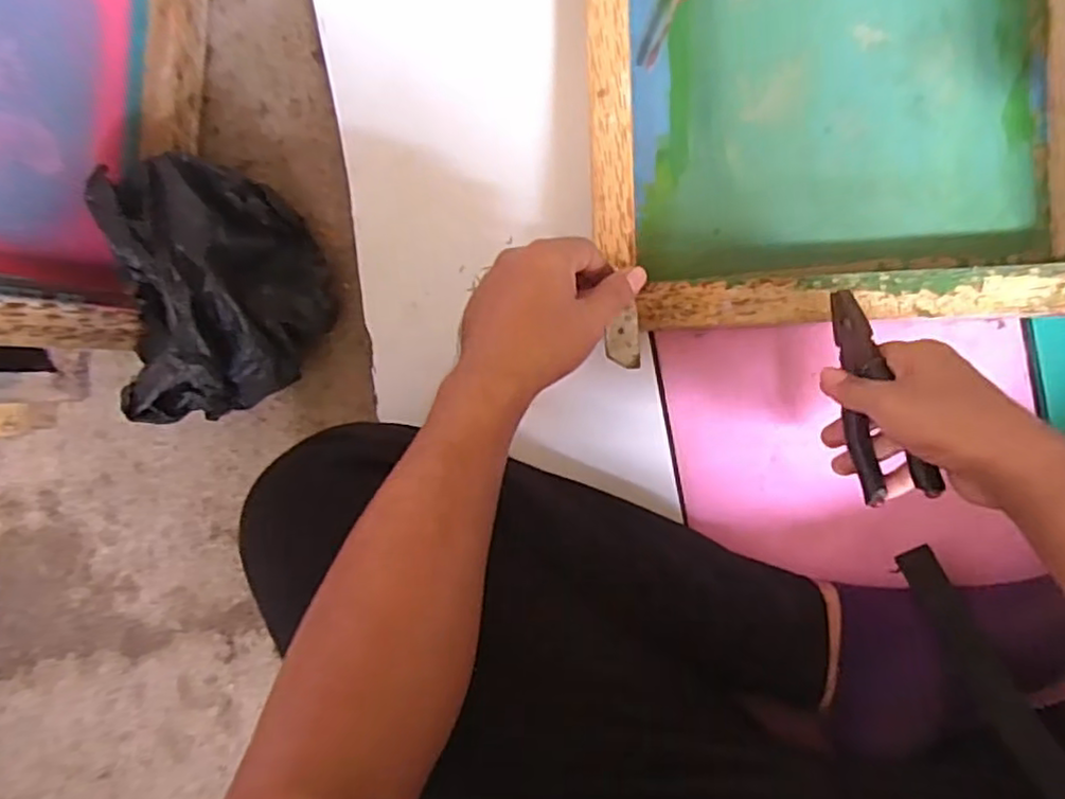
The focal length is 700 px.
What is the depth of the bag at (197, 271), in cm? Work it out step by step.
Opposite edges: (174, 151), (174, 423)
Physical size across the view ≈ 21.9 cm
Size in the image = 423 - 151 = 272 px
Distance = focal length × physical size / size in the image = 700 × 21.9 / 272 = 56.4 cm
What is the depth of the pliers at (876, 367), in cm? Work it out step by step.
Opposite edges: (833, 291), (931, 497)
Physical size across the view ≈ 15.4 cm
Size in the image = √((931 - 833)² + (497 - 291)²) = 228 px
Distance = focal length × physical size / size in the image = 700 × 15.4 / 228 = 47.3 cm
